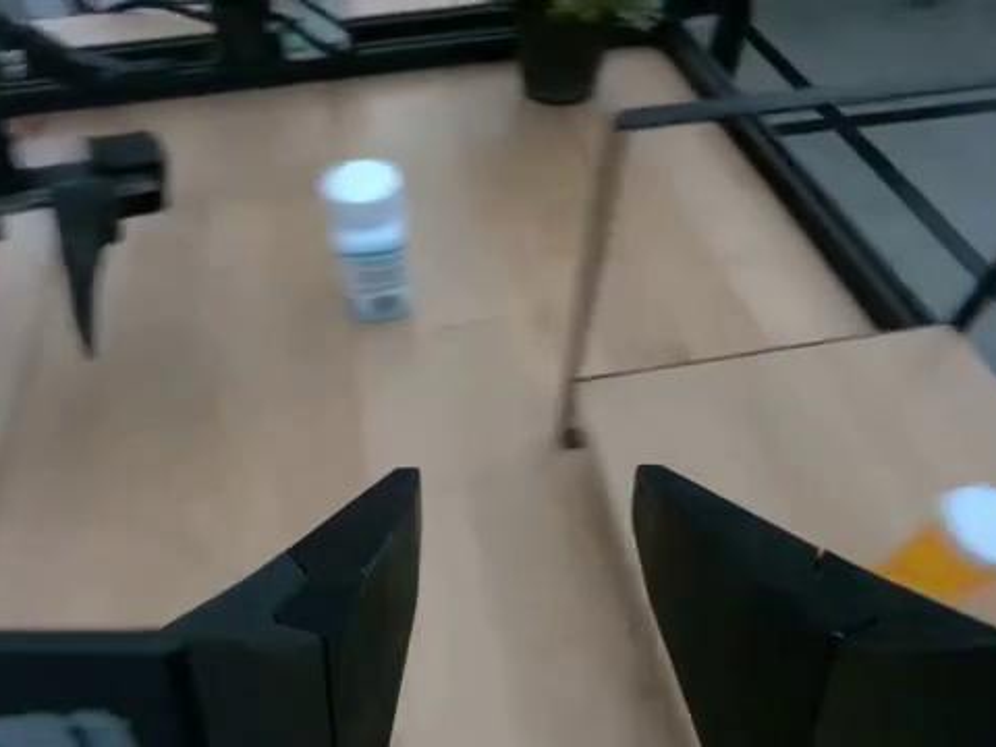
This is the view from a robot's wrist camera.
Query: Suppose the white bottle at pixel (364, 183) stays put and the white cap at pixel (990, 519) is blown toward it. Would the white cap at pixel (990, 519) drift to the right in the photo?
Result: no
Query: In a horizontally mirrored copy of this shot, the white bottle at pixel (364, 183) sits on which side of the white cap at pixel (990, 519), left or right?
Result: right
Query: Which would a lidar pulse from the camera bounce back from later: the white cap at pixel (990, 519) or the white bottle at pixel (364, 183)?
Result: the white bottle
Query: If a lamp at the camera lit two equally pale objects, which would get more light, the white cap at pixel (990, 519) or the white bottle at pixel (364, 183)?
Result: the white cap
